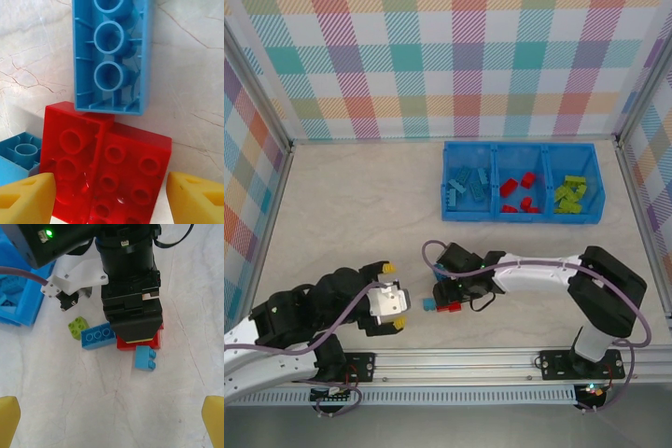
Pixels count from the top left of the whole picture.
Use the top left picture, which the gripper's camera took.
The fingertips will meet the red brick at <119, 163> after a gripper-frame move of 0.4 centimeters to the right, 1.3 centimeters up and 0.1 centimeters back.
